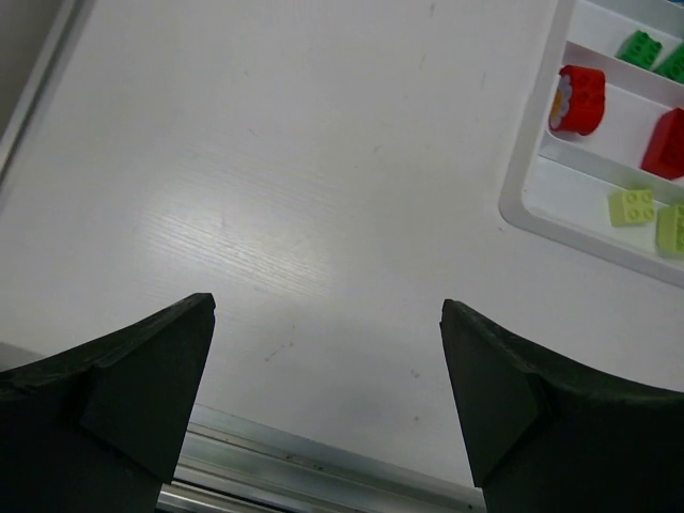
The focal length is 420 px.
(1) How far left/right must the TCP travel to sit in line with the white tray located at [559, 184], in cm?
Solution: right: 21.9 centimeters
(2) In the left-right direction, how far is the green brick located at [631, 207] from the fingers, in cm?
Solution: right: 28.1 centimeters
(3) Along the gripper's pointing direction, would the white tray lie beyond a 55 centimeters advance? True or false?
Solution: false
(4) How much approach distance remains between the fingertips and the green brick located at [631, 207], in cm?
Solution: about 21.2 centimeters
